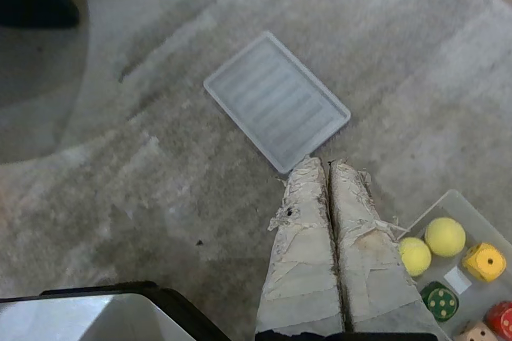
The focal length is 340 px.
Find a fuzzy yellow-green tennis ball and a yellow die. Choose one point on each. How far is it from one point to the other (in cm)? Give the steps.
Fuzzy yellow-green tennis ball: pixel (444, 235), depth ≈ 55.7 cm
Yellow die: pixel (484, 262), depth ≈ 54.8 cm
Difference in the image plane ≈ 7.4 cm
Depth difference = 55.7 − 54.8 = 0.9 cm
Total distance = √(difference in the image plane² + depth difference²) = √(7.4² + 0.9²) = 7.5 cm
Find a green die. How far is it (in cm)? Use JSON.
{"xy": [439, 299], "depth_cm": 54.2}
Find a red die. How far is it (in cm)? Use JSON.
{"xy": [508, 318], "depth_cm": 53.0}
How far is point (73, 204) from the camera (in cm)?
69.9
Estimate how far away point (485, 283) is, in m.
0.588
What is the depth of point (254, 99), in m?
0.702
